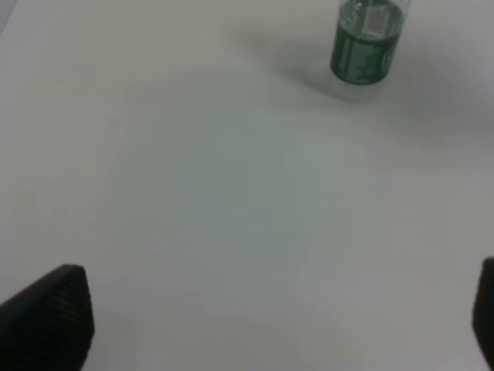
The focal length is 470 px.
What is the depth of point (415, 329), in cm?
30.2
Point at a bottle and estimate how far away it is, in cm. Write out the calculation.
Pixel: (368, 40)
Edge pixels: (334, 41), (394, 52)
Size in pixels = sqrt((394 - 334)^2 + (52 - 41)^2) = 61 px
Physical size ≈ 4.8 cm
Depth = focal length * physical size / size in pixels = 470 * 4.8 / 61 = 37.0 cm
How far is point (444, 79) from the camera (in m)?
0.428
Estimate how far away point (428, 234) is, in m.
0.340
